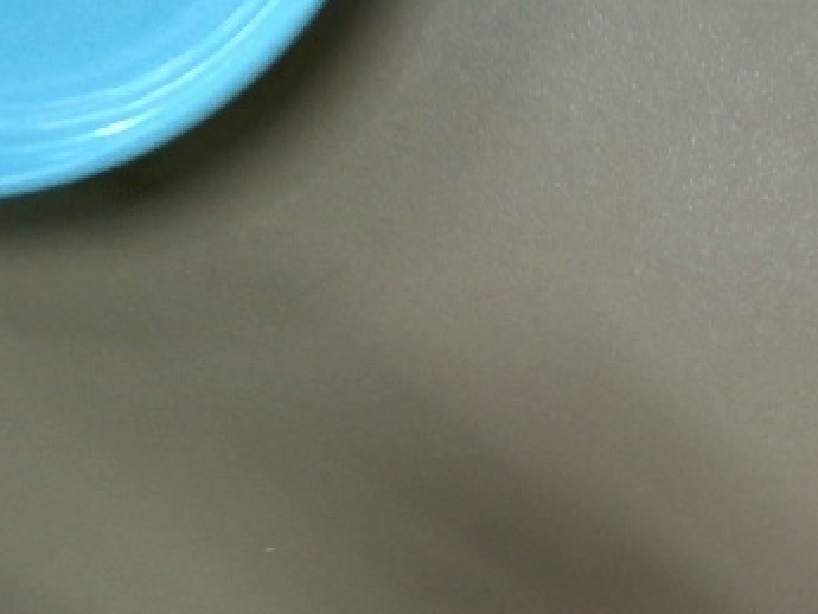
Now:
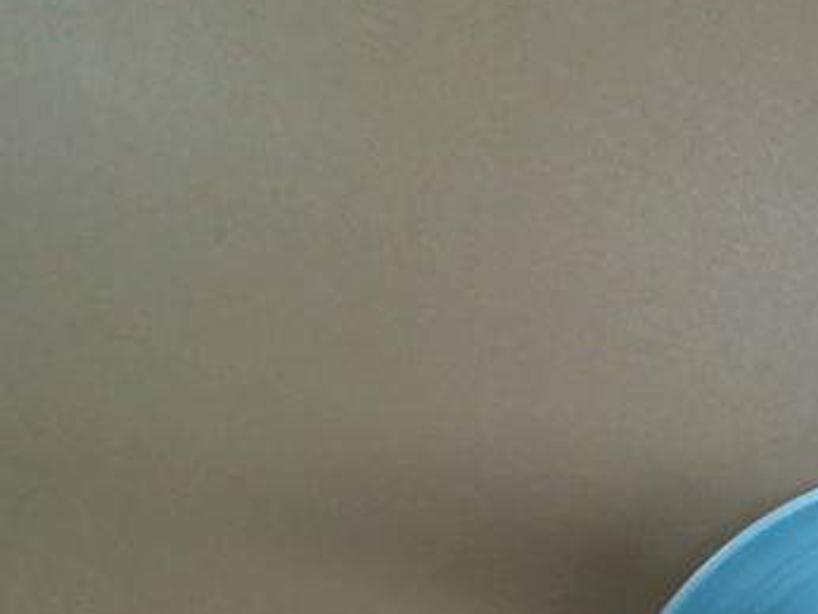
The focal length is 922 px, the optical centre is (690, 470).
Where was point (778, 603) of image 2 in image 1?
out of view
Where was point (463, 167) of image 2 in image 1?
out of view
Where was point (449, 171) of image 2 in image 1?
out of view
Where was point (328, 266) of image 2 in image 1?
out of view
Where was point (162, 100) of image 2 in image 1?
out of view
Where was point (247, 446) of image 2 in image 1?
out of view
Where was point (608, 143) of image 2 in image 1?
out of view
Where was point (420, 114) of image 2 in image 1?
out of view
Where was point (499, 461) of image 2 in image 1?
out of view
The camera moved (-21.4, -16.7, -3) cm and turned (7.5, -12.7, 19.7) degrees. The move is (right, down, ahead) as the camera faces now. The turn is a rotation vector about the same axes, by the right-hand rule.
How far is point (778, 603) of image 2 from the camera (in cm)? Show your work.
In image 1: out of view, so can't triangulate
Estimated depth ~ 24.7 cm
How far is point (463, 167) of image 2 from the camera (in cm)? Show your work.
In image 1: out of view, so can't triangulate
Estimated depth ~ 26.1 cm
